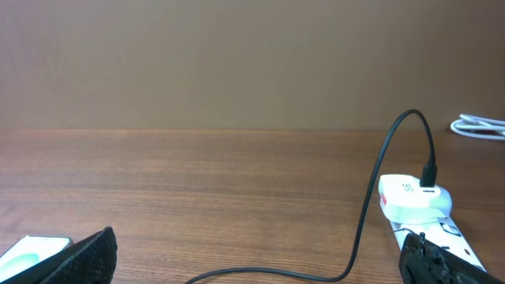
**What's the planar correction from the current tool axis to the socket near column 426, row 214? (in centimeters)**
Move the gripper 18.3 centimeters right and 14.0 centimeters down.

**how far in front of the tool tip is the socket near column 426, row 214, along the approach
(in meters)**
Something like 0.190 meters.

